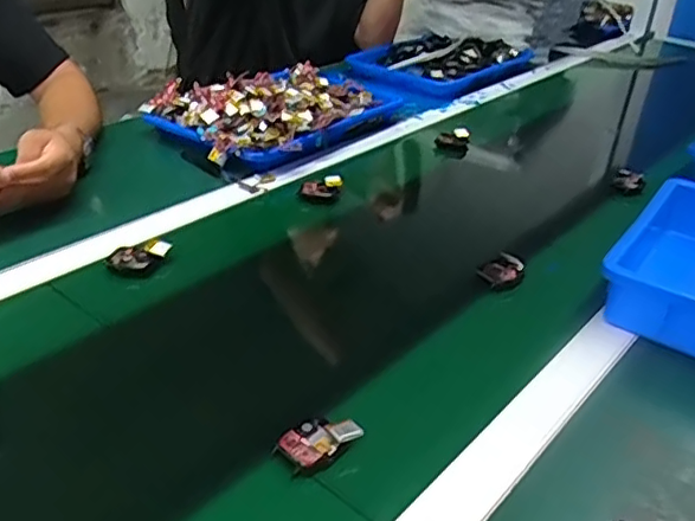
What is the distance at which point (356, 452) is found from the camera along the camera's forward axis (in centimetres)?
79.6

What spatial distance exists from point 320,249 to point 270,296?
0.395m

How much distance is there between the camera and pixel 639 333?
583mm

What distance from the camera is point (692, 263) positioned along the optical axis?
0.741m

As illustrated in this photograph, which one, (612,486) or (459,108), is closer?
(612,486)

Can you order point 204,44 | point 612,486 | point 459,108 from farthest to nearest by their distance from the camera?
1. point 204,44
2. point 459,108
3. point 612,486

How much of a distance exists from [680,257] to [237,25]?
836mm

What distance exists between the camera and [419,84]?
116.3 cm

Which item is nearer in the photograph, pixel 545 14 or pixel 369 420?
pixel 369 420

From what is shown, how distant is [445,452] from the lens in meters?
0.756

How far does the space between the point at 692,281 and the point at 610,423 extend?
0.327 metres

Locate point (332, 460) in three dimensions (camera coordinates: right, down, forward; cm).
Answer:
(-1.0, 13.5, 45.0)

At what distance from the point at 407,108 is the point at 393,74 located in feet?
0.314

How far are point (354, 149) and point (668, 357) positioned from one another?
476mm

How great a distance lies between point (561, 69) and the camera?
4.810ft

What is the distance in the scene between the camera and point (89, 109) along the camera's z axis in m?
0.906

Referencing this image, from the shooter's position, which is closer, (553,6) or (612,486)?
(612,486)

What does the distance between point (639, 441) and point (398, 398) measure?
31.6cm

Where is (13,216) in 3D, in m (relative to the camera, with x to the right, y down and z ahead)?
(-0.364, -0.048, 0.727)

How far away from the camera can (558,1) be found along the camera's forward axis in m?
1.317

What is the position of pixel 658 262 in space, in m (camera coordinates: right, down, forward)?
(0.355, 0.002, 0.755)

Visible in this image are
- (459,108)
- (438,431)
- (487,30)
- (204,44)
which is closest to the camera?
(438,431)

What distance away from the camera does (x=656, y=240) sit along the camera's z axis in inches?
29.52
